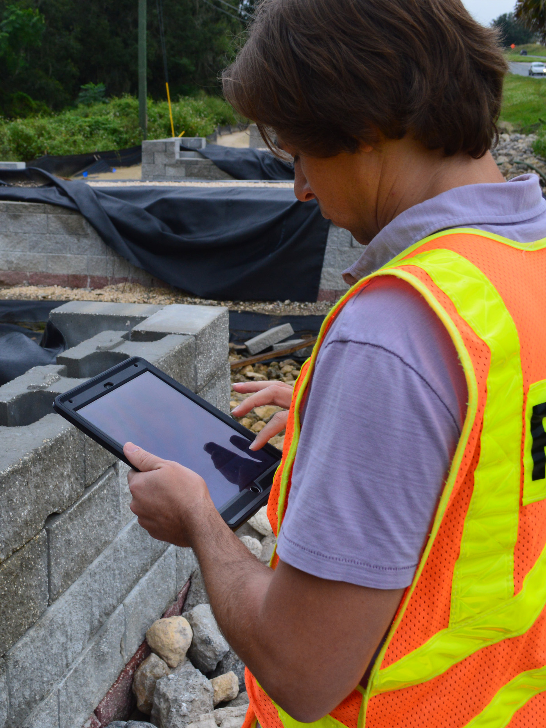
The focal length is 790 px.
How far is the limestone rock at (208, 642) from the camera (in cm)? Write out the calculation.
Edge pixels: (186, 611), (214, 670)
Physical span: about 28.2 cm
Apparent span = sqrt((214 - 186)^2 + (670 - 611)^2) = 65 px
Distance = focal length * physical span / apparent span = 790 * 28.2 / 65 = 342.7 cm
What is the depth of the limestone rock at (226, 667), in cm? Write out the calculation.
Edge pixels: (208, 675), (245, 690)
Physical span: about 17.3 cm
Apparent span = sqrt((245 - 208)^2 + (690 - 675)^2) = 40 px
Distance = focal length * physical span / apparent span = 790 * 17.3 / 40 = 341.7 cm
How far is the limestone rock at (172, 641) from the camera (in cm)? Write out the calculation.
Edge pixels: (150, 626), (184, 658)
Physical span: about 20.6 cm
Apparent span = sqrt((184 - 150)^2 + (658 - 626)^2) = 47 px
Distance = focal length * physical span / apparent span = 790 * 20.6 / 47 = 346.3 cm
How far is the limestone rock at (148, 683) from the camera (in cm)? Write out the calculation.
Edge pixels: (163, 659), (138, 709)
Physical span: about 23.3 cm
Apparent span = sqrt((163 - 138)^2 + (709 - 659)^2) = 56 px
Distance = focal length * physical span / apparent span = 790 * 23.3 / 56 = 328.7 cm
